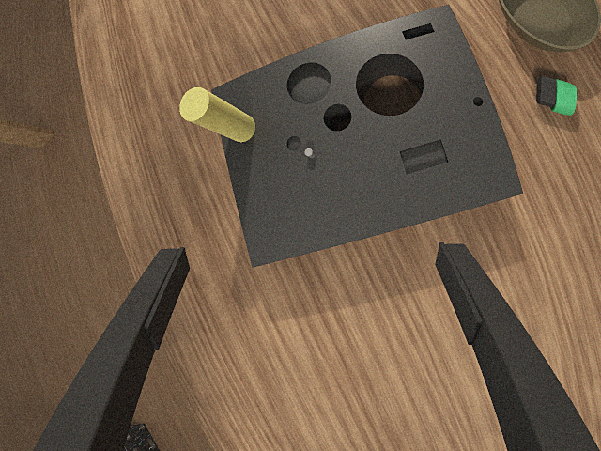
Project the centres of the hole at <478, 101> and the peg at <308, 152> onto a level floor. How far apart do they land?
129 millimeters.
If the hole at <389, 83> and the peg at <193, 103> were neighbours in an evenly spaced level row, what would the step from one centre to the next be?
120 millimeters.
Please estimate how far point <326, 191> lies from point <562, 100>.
210 millimeters.
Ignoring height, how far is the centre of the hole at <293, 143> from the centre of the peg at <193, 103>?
46 millimeters.
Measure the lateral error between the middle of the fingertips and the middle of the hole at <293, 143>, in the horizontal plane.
91 millimeters.
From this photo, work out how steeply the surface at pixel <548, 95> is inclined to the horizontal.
0°.
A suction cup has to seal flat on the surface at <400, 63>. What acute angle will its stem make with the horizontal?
0°.
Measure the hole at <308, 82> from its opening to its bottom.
9 millimeters.
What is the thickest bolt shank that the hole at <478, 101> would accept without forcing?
7 millimeters.
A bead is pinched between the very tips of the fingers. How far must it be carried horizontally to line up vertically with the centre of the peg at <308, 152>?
75 millimeters.
